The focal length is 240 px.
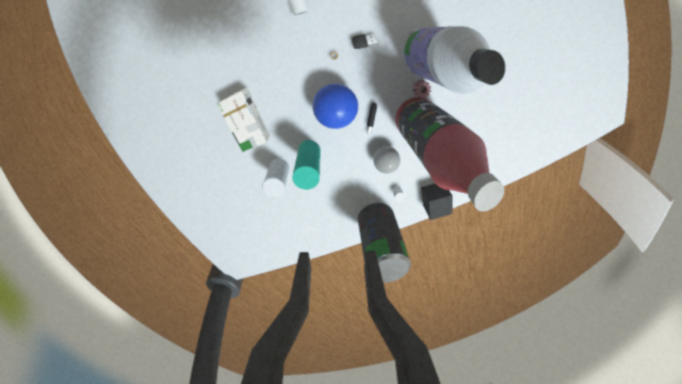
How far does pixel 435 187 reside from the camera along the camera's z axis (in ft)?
1.268

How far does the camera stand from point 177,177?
35.7 cm

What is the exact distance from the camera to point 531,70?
0.911ft

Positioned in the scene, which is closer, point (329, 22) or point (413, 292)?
point (329, 22)

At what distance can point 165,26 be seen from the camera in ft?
0.714

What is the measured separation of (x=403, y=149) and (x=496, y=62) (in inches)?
8.44

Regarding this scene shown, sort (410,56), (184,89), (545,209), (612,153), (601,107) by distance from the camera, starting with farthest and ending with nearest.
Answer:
(545,209), (612,153), (601,107), (184,89), (410,56)

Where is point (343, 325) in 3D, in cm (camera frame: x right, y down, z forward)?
(3.0, 152.4, 249.1)

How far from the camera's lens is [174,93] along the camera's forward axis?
0.277 meters

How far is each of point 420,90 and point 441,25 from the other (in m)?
0.099

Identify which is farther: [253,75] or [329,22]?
[253,75]

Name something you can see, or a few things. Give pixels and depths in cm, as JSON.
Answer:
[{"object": "ball", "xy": [335, 106], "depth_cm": 25.9}, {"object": "bottle", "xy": [449, 152], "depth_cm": 20.0}, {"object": "plug", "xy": [371, 116], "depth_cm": 31.5}, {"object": "cylinder", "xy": [307, 165], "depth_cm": 27.6}, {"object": "box", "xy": [244, 120], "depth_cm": 28.8}]

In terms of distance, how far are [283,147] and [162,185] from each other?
0.249 metres

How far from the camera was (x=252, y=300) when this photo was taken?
209.7cm

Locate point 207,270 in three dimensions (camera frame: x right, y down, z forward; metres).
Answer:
(-1.158, 0.678, 1.817)

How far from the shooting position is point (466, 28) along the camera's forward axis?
16.7 centimetres

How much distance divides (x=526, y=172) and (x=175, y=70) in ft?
2.096

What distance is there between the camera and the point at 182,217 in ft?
1.334
